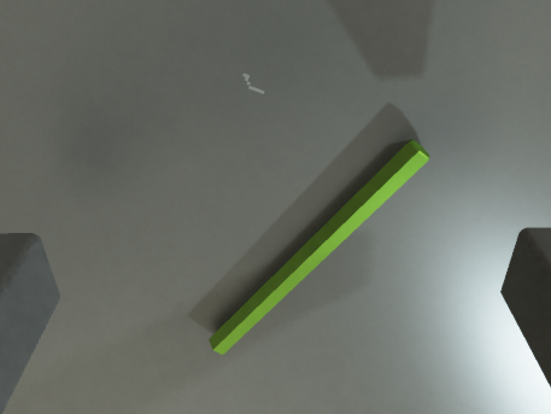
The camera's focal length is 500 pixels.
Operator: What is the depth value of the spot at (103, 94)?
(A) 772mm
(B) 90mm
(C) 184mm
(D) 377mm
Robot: (B)
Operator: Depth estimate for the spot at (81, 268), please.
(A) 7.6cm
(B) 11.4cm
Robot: (B)
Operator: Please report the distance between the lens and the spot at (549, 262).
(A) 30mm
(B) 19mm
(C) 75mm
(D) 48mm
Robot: (C)
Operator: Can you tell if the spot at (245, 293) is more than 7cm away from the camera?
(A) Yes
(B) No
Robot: (A)
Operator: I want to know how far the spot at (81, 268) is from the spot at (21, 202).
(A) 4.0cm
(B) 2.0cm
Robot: (B)
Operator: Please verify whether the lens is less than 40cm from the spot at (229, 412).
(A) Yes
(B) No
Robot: (A)
